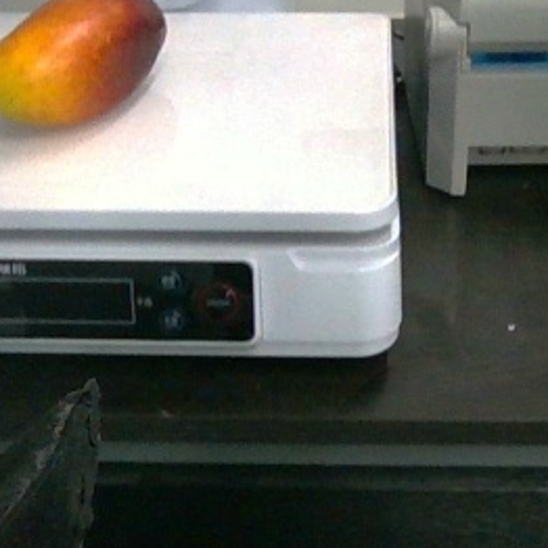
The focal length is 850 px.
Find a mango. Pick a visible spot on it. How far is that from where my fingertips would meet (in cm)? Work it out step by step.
Where the fingertips would meet: pixel (430, 416), depth: about 10.1 cm
Mango: pixel (74, 59), depth: about 39.3 cm
Forward = object depth - fingertip depth = 39.3 - 10.1 = 29.2 cm
Right of the fingertips: about -13.9 cm
Down from the fingertips: about -10.0 cm
Total distance = sqrt(forward^2 + right^2 + down^2) = sqrt(29.2^2 + (-13.9)^2 + (-10.0)^2) = 33.9 cm
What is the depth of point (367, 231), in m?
0.357
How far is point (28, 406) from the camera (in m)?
0.371
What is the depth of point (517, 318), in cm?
43.1
